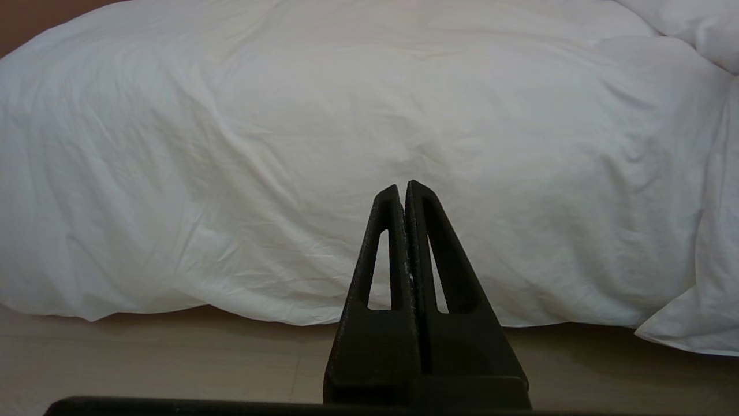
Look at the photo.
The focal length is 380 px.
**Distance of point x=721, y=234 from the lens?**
About 0.476 metres from the camera.

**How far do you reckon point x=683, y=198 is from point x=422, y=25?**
The distance is about 0.486 metres.

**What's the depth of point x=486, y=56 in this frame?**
Point x=486, y=56 sits about 0.553 metres away.

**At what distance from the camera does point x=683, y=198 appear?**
That's 0.500 metres.

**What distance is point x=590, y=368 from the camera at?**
The depth is 0.791 metres.

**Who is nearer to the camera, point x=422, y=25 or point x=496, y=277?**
The closer one is point x=496, y=277.

